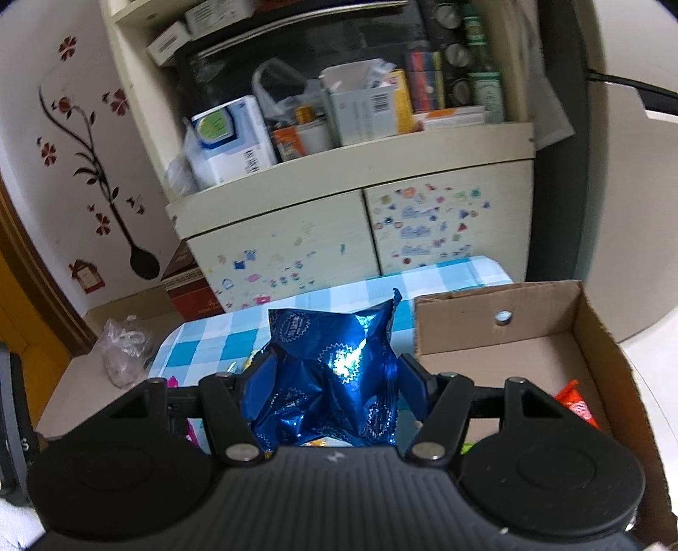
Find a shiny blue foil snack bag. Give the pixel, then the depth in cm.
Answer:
(334, 373), 12.3 cm

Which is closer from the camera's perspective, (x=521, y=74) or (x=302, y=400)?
(x=302, y=400)

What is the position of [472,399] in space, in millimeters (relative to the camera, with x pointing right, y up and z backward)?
(38, -32, -78)

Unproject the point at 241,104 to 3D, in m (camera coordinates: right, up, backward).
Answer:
(-0.121, 0.236, -0.349)

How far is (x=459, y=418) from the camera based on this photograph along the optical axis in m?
0.07

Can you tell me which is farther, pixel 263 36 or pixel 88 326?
pixel 88 326

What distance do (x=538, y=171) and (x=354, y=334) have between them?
1.696 ft

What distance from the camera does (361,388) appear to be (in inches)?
4.84

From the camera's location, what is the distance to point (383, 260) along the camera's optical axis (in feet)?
1.51

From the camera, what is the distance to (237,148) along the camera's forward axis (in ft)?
1.25

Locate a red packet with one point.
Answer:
(576, 407)

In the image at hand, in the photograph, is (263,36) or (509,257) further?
(509,257)

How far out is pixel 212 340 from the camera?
1.504ft

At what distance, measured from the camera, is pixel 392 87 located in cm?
30.8

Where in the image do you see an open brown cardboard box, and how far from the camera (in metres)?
(462, 324), 0.300 metres

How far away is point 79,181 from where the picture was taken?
76.7cm

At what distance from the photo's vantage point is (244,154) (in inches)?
15.17

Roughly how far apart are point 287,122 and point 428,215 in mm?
246

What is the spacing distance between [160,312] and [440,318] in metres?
1.11

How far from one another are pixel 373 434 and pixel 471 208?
0.39m
